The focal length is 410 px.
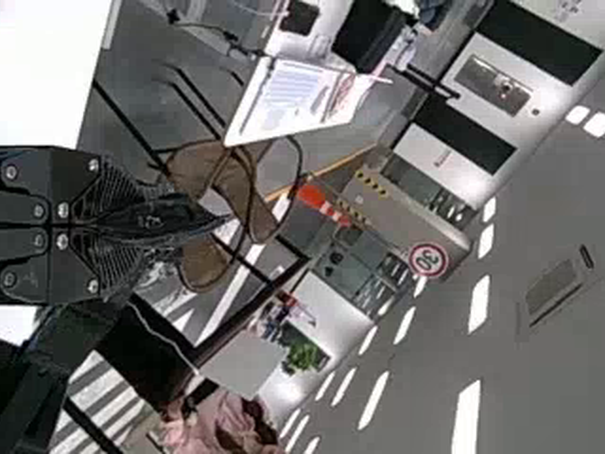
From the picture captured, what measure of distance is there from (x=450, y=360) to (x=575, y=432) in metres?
2.412

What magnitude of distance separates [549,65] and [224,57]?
7.773 m

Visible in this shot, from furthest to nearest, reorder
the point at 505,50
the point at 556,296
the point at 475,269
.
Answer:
the point at 505,50
the point at 475,269
the point at 556,296

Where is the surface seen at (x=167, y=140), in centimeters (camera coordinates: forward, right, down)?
(214.4, -72.7, -46.2)

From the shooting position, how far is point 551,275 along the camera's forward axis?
4017 millimetres

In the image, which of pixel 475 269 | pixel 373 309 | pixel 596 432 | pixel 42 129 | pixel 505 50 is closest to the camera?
pixel 42 129

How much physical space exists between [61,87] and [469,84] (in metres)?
9.016

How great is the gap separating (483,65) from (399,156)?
91.62 inches

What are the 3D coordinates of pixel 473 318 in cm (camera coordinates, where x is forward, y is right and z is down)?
(505.7, 203.9, 110.2)

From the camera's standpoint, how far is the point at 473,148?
8.554 metres

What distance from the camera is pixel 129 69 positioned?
1.622m

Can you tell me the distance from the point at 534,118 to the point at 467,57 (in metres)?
1.719

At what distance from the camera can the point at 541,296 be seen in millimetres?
3917

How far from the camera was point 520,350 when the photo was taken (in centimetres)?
355.1

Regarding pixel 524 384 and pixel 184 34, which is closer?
pixel 184 34

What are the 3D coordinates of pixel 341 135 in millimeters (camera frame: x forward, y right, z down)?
(5700, 522, -1269)

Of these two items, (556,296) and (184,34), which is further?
(556,296)

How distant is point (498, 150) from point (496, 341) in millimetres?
5421

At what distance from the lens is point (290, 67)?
1.141 meters

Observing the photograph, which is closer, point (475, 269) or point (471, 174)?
point (475, 269)

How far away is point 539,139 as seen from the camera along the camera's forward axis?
26.475ft

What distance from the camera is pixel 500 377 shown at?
3.565 meters

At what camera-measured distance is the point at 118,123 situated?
1.780 m
